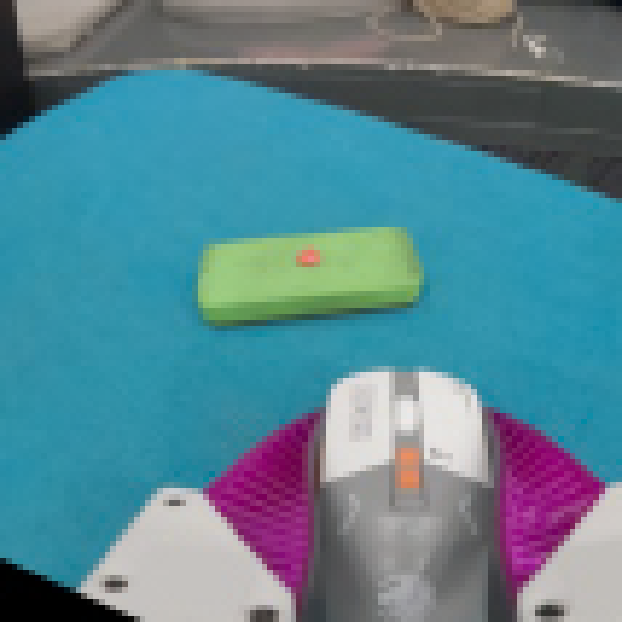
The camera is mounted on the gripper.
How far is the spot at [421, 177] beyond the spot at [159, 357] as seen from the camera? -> 9.3 cm
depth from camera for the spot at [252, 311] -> 24.7 cm
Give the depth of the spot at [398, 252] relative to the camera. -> 25.5 cm
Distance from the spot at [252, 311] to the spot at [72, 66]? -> 51.5 cm
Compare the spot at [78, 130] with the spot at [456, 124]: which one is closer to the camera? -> the spot at [78, 130]
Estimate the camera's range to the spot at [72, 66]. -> 55.1 cm
